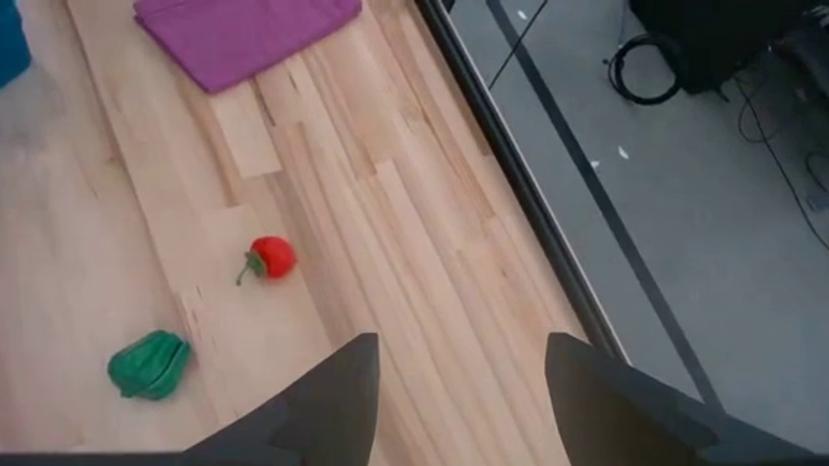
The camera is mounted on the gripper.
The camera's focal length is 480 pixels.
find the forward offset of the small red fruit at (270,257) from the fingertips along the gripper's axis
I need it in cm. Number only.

30.6

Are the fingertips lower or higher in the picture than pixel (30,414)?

Higher

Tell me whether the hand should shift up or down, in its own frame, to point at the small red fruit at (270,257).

down

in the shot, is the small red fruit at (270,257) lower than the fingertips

No

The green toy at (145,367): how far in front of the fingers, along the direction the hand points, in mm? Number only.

213

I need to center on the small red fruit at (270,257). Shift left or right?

left

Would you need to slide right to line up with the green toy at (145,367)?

No

